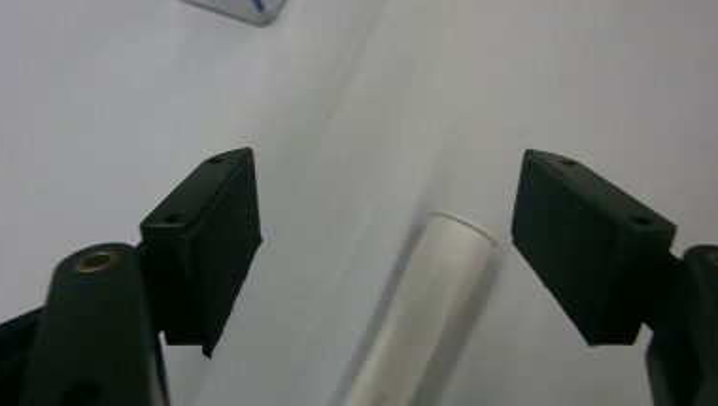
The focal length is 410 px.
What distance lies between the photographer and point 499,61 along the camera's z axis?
0.183 metres

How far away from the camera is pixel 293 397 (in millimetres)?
155

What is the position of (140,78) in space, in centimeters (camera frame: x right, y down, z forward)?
(-10.8, -6.2, 20.0)

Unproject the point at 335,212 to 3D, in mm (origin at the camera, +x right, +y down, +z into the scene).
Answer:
(-10, 4, 172)

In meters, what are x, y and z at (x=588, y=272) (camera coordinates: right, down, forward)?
(0.045, 0.014, 0.080)

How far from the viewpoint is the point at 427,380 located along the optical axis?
0.499 ft

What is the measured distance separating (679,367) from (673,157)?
0.135m

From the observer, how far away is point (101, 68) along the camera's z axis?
0.204 m

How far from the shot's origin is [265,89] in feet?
0.628

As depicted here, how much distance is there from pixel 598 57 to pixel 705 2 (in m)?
0.056

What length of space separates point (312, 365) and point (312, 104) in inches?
4.37

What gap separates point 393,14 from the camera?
0.641 feet

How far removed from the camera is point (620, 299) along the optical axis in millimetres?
74

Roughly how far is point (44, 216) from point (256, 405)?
0.129 m

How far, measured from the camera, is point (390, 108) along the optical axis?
0.183 meters

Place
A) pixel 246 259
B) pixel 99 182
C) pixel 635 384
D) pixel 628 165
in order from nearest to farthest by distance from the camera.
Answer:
pixel 246 259, pixel 635 384, pixel 628 165, pixel 99 182

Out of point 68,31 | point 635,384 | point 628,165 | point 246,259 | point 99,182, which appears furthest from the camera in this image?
point 68,31

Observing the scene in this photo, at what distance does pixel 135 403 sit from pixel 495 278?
5.38 inches

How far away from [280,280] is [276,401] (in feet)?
0.147

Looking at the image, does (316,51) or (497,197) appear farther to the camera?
(316,51)

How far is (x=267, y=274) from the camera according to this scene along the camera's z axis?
0.552 ft

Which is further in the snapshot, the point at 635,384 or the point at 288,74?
the point at 288,74

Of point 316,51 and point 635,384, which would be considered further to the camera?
point 316,51
